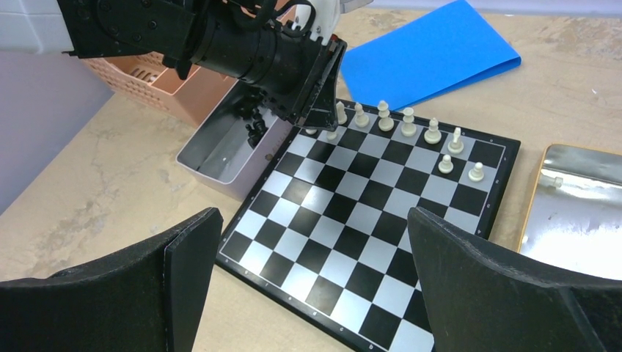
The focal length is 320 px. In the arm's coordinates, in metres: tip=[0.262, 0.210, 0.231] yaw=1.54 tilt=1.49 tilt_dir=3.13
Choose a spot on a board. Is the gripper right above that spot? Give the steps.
Board: pixel (314, 246)
Spot straight below the gripper: (373, 308)
Gap right in the picture ≈ -0.060 m
Gap up in the picture ≈ 0.071 m
Picture right, in the arm's axes = (cos(yaw), sin(yaw)) = (cos(1.54), sin(1.54)) = (0.031, 1.000)
Picture up, in the arm's axes = (-sin(yaw), cos(yaw)) = (-1.000, 0.031)
Move = gap right × picture right + gap up × picture up = -0.060 × (0.031, 1.000) + 0.071 × (-1.000, 0.031) = (-0.073, -0.058) m
Target = tip + move = (0.262, 0.210) + (-0.073, -0.058) = (0.189, 0.152) m
Distance to move = √((-0.073)² + (-0.058)²) = 0.093 m
Lined up (within 0.02 m)? 0.093 ≥ 0.02, so no
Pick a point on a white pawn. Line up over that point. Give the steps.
White pawn: pixel (408, 128)
Spot straight below the gripper: (373, 308)
Gap right in the picture ≈ 0.067 m
Gap up in the picture ≈ 0.209 m
Picture right, in the arm's axes = (cos(yaw), sin(yaw)) = (cos(1.54), sin(1.54)) = (0.031, 1.000)
Picture up, in the arm's axes = (-sin(yaw), cos(yaw)) = (-1.000, 0.031)
Move = gap right × picture right + gap up × picture up = 0.067 × (0.031, 1.000) + 0.209 × (-1.000, 0.031) = (-0.207, 0.073) m
Target = tip + move = (0.262, 0.210) + (-0.207, 0.073) = (0.055, 0.283) m
Distance to move = √((-0.207)² + 0.073²) = 0.219 m
Lined up before the move (within 0.02 m)? 0.219 ≥ 0.02, so no
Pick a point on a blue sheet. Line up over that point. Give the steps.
Blue sheet: pixel (446, 51)
Spot straight below the gripper: (373, 308)
Gap right in the picture ≈ 0.142 m
Gap up in the picture ≈ 0.349 m
Picture right, in the arm's axes = (cos(yaw), sin(yaw)) = (cos(1.54), sin(1.54)) = (0.031, 1.000)
Picture up, in the arm's axes = (-sin(yaw), cos(yaw)) = (-1.000, 0.031)
Move = gap right × picture right + gap up × picture up = 0.142 × (0.031, 1.000) + 0.349 × (-1.000, 0.031) = (-0.345, 0.153) m
Target = tip + move = (0.262, 0.210) + (-0.345, 0.153) = (-0.083, 0.363) m
Distance to move = √((-0.345)² + 0.153²) = 0.377 m
Lined up before the move (within 0.02 m)? 0.377 ≥ 0.02, so no
